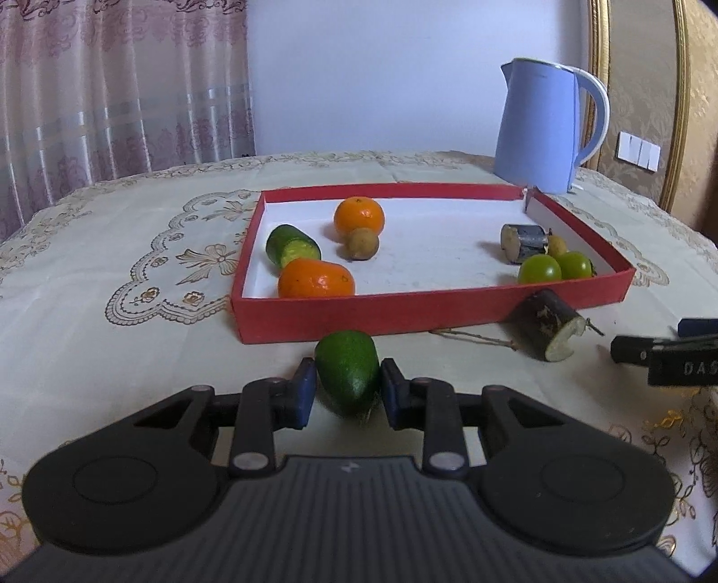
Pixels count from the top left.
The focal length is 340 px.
Between the surface at (233, 141) and the red tray at (404, 310), the distance is 1.294 m.
Between the tablecloth at (112, 341) and the small brown fruit at (361, 242), the distance is 0.199 m.
Between the surface at (568, 496) and the surface at (117, 288), the distance is 0.312 m.
